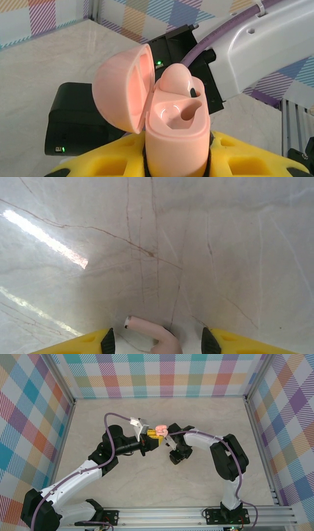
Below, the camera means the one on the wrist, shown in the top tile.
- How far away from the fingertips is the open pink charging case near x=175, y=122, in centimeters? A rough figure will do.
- 2 cm.
